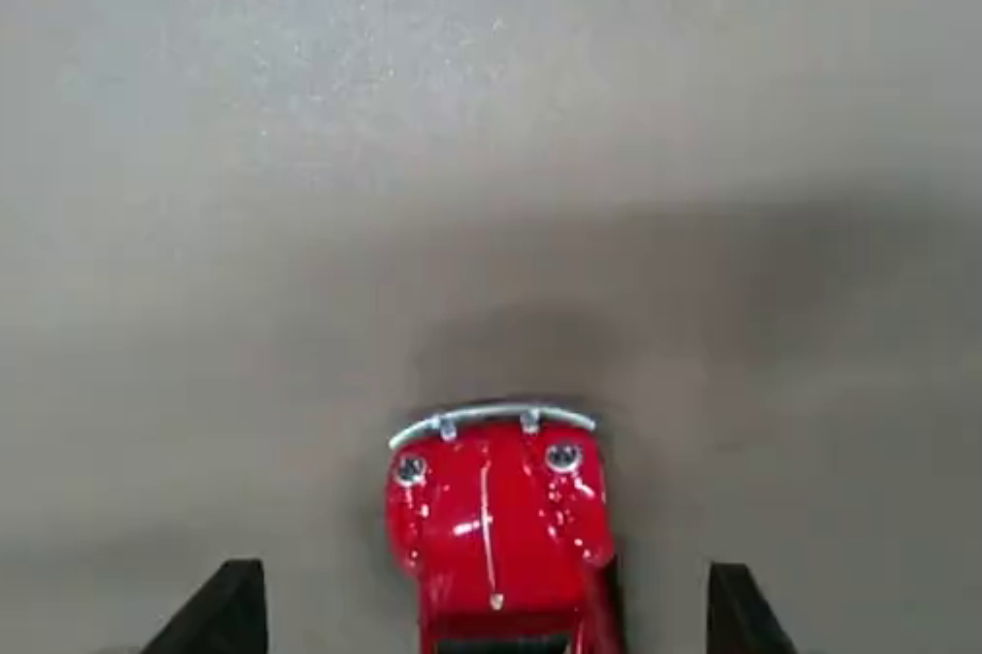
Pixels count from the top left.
How far across, left or right, is the red toy car at (511, 600) from the jaws (inches)? right 0.2 inches
